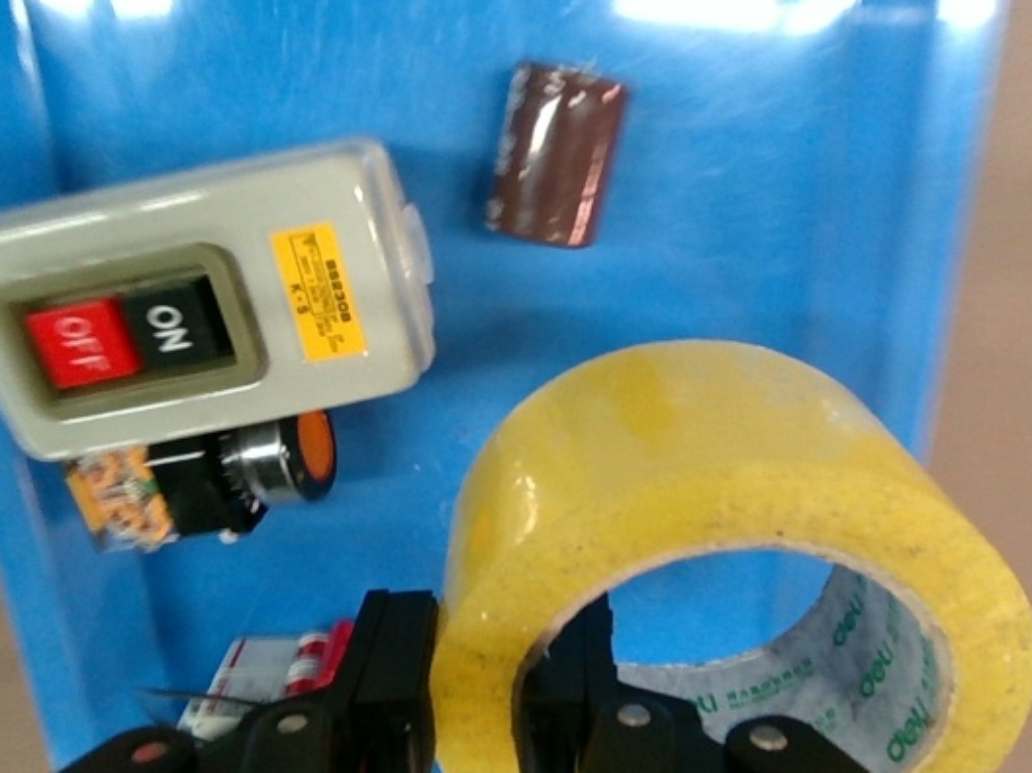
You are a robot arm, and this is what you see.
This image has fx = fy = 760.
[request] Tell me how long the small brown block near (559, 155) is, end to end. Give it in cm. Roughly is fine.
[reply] I make the small brown block near (559, 155) about 4 cm.
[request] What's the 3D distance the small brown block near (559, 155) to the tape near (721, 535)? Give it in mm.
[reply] Close to 110 mm.
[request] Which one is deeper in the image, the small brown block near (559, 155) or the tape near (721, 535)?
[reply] the small brown block
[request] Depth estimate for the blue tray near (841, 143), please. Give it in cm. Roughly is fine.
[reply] Roughly 21 cm from the viewpoint.
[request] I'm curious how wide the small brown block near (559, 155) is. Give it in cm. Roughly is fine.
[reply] About 3 cm across.
